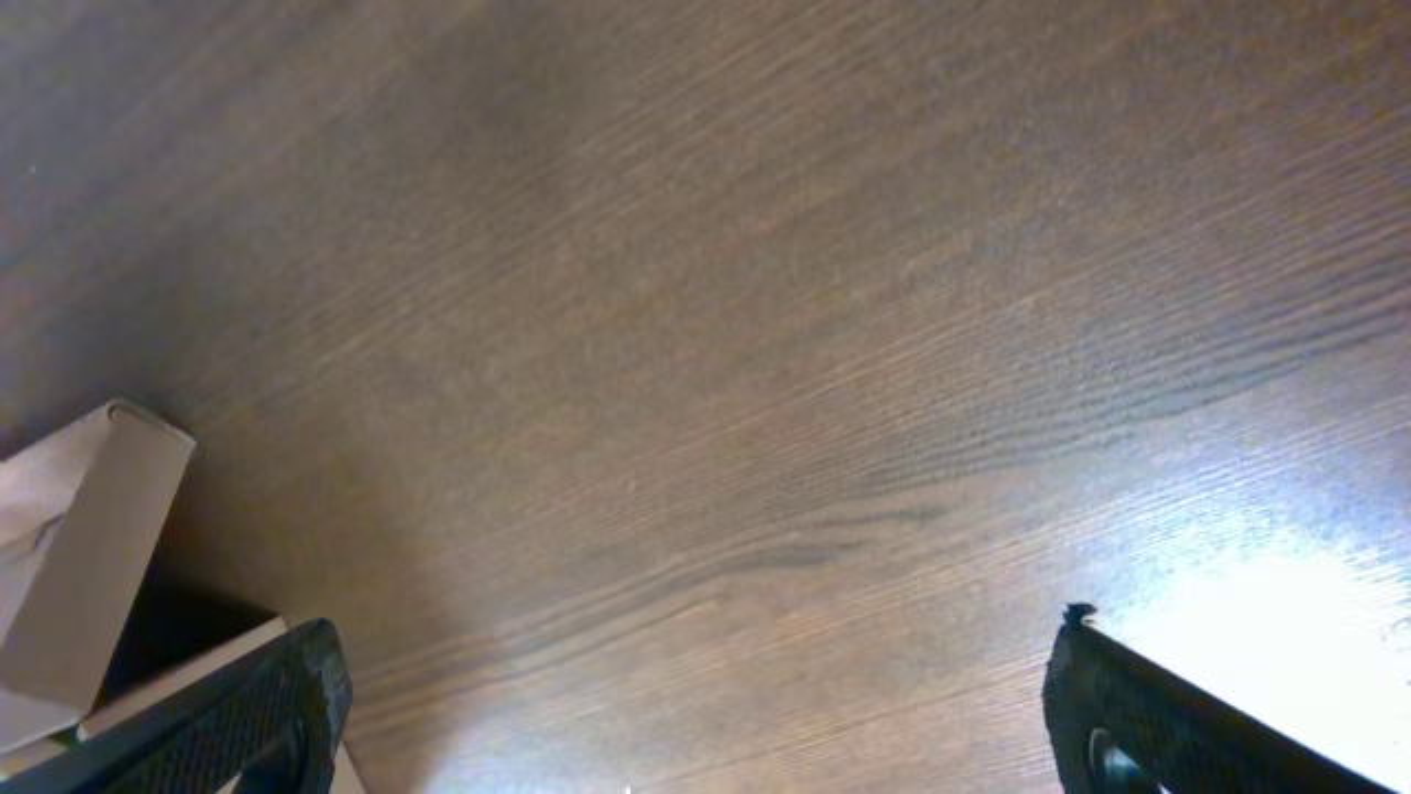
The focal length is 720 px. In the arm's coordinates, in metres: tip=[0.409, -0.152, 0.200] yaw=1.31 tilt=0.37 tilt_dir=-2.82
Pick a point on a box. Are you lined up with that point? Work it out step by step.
Box: pixel (91, 481)
Spot straight below the gripper: (807, 420)
Offset right in the image ~ -0.303 m
Offset up in the image ~ -0.030 m
Image right, in the arm's axes = (cos(yaw), sin(yaw)) = (cos(1.31), sin(1.31)) = (0.258, 0.966)
Image up, in the arm's axes = (-sin(yaw), cos(yaw)) = (-0.966, 0.258)
Move = offset right * image right + offset up * image up = -0.303 * (0.258, 0.966) + (-0.030) * (-0.966, 0.258) = (-0.049, -0.300) m
Target = tip + move = (0.409, -0.152) + (-0.049, -0.300) = (0.360, -0.452) m
Distance to move = sqrt((-0.049)**2 + (-0.300)**2) = 0.304 m
Lined up (within 0.02 m)? 0.304 >= 0.02, so no
